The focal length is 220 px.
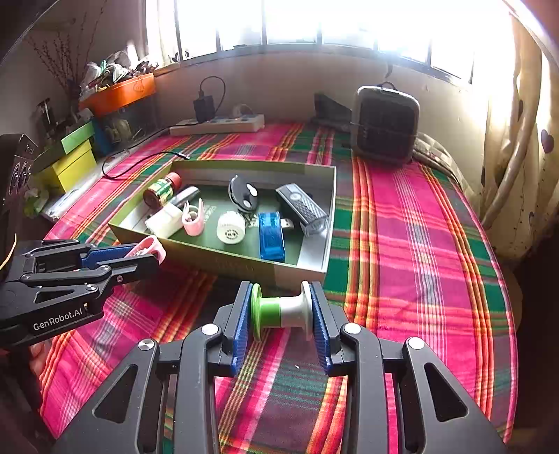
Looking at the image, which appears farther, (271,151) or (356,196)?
(271,151)

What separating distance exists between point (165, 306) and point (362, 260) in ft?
0.610

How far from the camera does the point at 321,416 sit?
0.103m

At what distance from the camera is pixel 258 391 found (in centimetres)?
11.8

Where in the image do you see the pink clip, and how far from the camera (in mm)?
(150, 247), 150 mm

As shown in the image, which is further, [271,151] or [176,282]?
[271,151]

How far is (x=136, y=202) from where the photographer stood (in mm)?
235

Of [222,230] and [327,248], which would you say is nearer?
[327,248]

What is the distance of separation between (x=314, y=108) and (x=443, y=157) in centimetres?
33.4

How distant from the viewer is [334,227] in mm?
226

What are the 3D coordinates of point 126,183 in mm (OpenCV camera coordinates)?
(-292, -100, 333)

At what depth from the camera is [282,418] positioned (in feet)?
0.340

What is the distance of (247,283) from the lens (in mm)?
115

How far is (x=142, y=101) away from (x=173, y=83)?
0.369ft

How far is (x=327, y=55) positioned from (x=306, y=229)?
18.29 inches

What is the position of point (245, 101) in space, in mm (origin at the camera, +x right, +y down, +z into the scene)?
(-91, -366, 506)

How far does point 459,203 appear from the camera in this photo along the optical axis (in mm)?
259

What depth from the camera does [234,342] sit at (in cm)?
7.1
